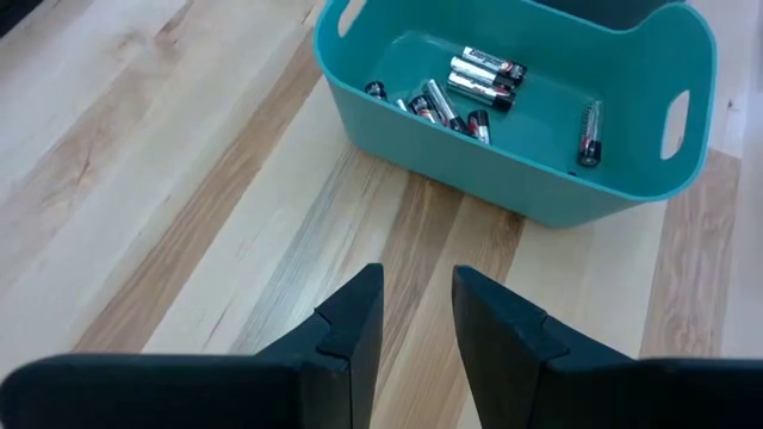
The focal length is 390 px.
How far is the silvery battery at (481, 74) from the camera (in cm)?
28.1
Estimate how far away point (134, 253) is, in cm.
23.4
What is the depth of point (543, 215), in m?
0.233
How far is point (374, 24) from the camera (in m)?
0.266
